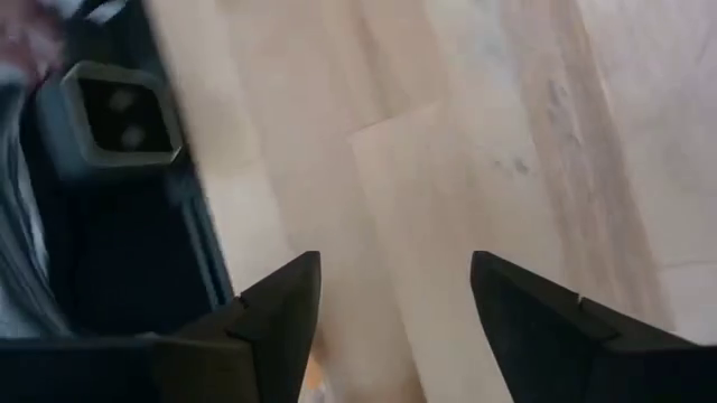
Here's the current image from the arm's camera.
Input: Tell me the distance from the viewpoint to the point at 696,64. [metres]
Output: About 0.10 m.
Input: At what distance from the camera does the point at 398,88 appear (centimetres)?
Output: Somewhere near 14 cm.
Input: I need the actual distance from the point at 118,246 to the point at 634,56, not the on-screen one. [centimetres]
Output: Around 28 cm.
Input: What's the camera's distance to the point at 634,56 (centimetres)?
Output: Around 11 cm.
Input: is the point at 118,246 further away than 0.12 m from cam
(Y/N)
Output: Y
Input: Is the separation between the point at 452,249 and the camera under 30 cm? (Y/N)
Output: Y
